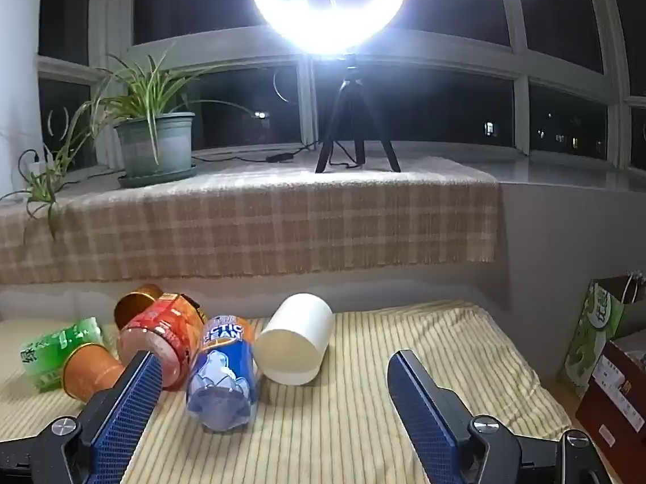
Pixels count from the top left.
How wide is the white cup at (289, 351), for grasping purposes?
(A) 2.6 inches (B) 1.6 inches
(A) 2.6 inches
